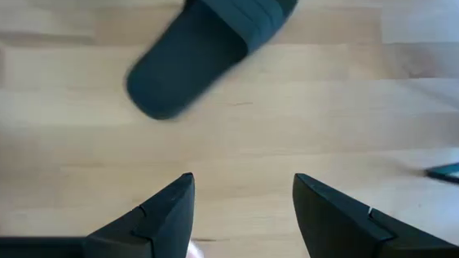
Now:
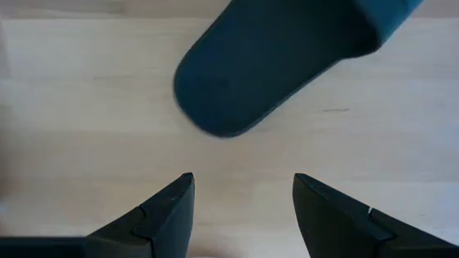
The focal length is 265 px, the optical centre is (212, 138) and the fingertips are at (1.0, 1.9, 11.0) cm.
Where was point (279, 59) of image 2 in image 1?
[194, 64]
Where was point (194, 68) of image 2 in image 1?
[140, 71]
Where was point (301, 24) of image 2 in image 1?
[204, 43]
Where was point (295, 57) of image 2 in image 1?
[204, 63]
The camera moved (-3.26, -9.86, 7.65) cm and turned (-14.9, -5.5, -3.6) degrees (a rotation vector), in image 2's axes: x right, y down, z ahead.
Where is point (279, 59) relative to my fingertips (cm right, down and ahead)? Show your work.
Same point in image 1: (194, 64)
Lens distortion: small
With the camera's turn undone = (194, 64) rotated by (14.9, 5.5, 3.6) degrees = (227, -18)
Parallax in y = -18 - 59 = -77 px
Pixels from centre = -18 - 138 = -156 px
Depth = (focal length × move down - pixels from centre × move ahead) / parallax = (265 × (-9.86) - (-156) × 7.65) / (-77) = (-2612.9 - (-1193.4)) / (-77) = -1419.5 / (-77) = 18.4 cm
Right of the camera = (x - centre x) × depth / focal length = (279 - 212) × 18.4 / 265 = 4.7 cm
Down from the camera = (y - centre y) × depth / focal length = (59 - 138) × 18.4 / 265 = -5.5 cm
From the fingertips = (right, down, depth) - fingertips = (4.7, -5.5, 18.4) - (1.0, 1.9, 11.0) = (3.7, -7.4, 7.4) cm
Between the fingers? no
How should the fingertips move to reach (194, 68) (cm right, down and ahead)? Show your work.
Same point in image 1: (140, 71)
Lens distortion: small
With the camera's turn undone = (140, 71) rotated by (14.9, 5.5, 3.6) degrees = (167, -11)
Parallax in y = -11 - 68 = -79 px
Pixels from centre = -11 - 138 = -149 px
Depth = (focal length × move down - pixels from centre × move ahead) / parallax = (265 × (-9.86) - (-149) × 7.65) / (-79) = (-2612.9 - (-1139.85)) / (-79) = -1473.05 / (-79) = 18.6 cm
Right of the camera = (x - centre x) × depth / focal length = (194 - 212) × 18.6 / 265 = -1.3 cm
Down from the camera = (y - centre y) × depth / focal length = (68 - 138) × 18.6 / 265 = -4.9 cm
From the fingertips = (right, down, depth) - fingertips = (-1.3, -4.9, 18.6) - (1.0, 1.9, 11.0) = (-2.3, -6.8, 7.6) cm
Between the fingers? no
